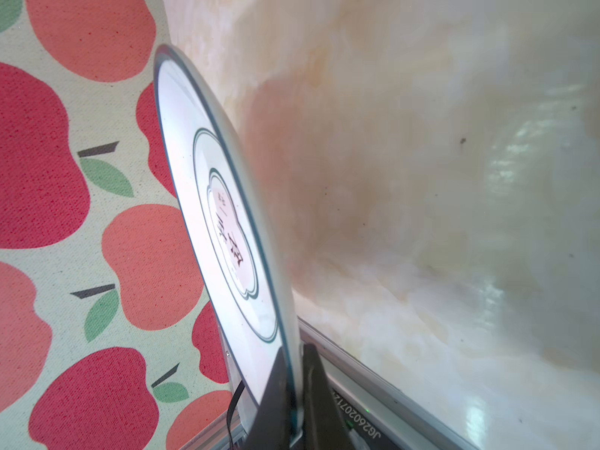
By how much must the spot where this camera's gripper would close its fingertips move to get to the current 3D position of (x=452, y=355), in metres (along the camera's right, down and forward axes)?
(0.074, 0.010, 0.025)

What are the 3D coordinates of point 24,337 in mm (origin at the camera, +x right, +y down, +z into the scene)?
(-329, 125, 300)

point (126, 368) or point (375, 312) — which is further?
point (126, 368)

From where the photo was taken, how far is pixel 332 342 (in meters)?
0.20

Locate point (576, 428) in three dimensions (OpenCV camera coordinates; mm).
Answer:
(97, 67, 92)

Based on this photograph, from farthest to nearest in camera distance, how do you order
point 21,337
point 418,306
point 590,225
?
point 21,337 > point 418,306 > point 590,225

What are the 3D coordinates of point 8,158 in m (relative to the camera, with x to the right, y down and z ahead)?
(-0.320, -0.069, 0.268)

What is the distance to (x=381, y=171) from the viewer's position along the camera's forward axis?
12.4cm

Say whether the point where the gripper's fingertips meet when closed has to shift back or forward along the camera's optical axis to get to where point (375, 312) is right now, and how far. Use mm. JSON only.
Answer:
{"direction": "forward", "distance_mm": 55}

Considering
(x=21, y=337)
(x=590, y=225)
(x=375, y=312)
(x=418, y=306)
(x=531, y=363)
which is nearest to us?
(x=590, y=225)

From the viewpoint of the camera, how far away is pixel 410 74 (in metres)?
0.10

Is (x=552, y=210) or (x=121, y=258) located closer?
(x=552, y=210)

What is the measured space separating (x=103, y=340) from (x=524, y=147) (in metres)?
0.47

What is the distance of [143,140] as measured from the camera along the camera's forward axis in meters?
0.35

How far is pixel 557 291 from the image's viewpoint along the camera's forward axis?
0.282 feet

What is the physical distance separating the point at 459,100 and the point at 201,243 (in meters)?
0.18

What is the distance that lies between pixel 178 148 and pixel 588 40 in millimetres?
184

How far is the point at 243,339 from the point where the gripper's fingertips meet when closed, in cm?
8.8

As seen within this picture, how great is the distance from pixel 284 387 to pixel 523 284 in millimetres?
90

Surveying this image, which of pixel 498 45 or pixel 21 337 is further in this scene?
pixel 21 337

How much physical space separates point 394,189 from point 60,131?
1.255 feet

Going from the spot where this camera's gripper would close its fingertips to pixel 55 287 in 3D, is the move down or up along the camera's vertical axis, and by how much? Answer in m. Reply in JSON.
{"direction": "down", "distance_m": 0.026}

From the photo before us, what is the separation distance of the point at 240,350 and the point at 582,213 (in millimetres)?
182

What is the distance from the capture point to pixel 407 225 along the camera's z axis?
12.1 centimetres

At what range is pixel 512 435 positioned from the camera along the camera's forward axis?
110mm

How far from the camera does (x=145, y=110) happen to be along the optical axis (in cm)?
34.2

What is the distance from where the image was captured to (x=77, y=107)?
0.30 m
